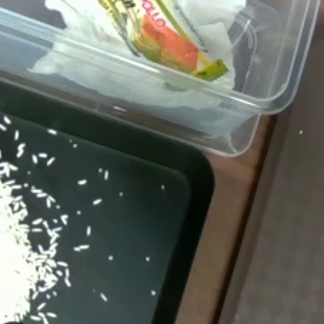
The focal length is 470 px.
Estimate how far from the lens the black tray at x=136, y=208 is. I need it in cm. 34.7 centimeters
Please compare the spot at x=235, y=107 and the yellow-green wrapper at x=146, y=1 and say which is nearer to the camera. the spot at x=235, y=107
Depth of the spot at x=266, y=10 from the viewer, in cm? 38.0 centimeters
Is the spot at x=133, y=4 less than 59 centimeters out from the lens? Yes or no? yes
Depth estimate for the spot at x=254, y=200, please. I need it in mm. 359 millimeters
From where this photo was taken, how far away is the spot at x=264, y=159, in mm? 369 millimeters
